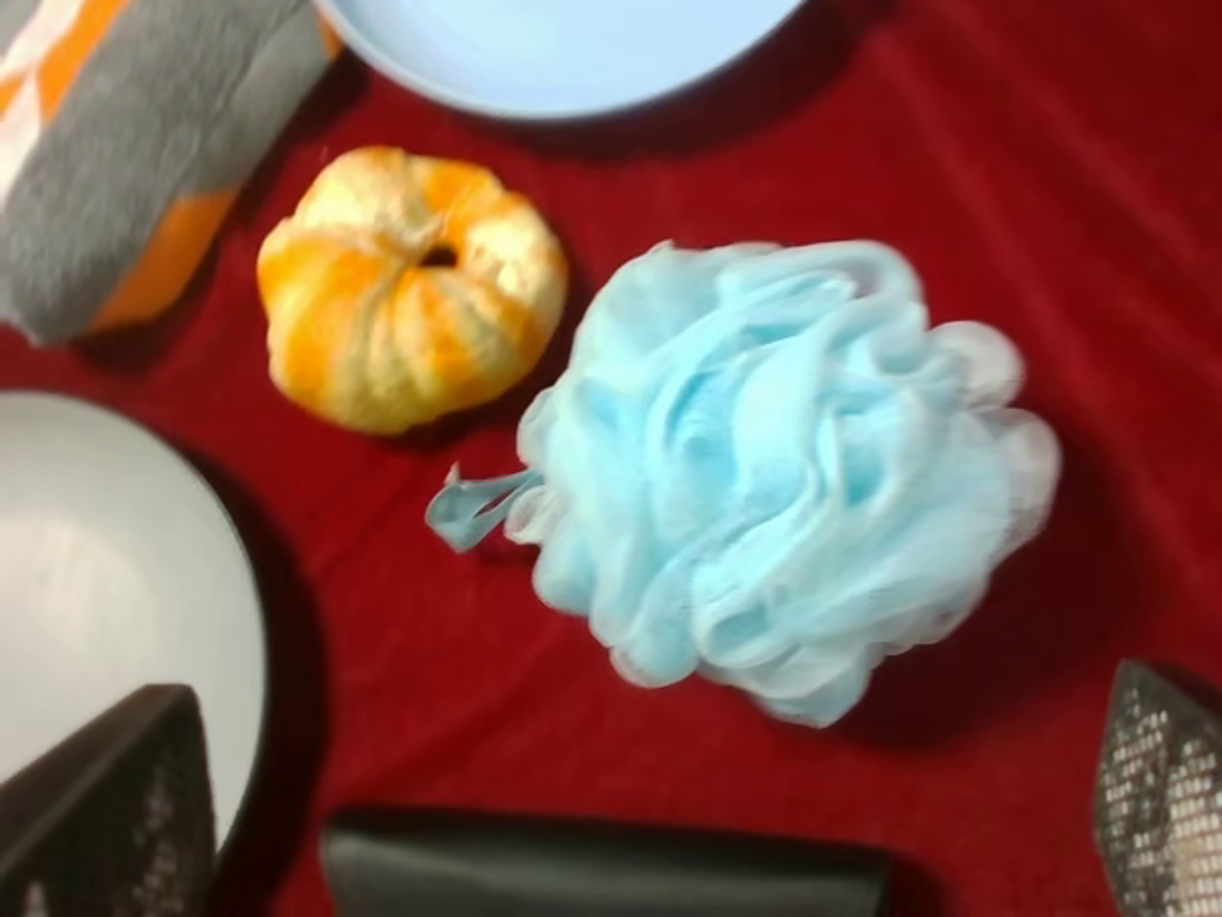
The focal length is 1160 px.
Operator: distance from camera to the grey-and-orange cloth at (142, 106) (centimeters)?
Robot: ~42.4 cm
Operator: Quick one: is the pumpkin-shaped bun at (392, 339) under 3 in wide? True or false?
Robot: False
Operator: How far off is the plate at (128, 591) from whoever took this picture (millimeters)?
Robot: ~428 mm
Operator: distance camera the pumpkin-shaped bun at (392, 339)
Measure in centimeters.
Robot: ~38.9 cm
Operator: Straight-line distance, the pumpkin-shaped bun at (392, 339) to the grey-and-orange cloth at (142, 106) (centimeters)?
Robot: ~13.5 cm
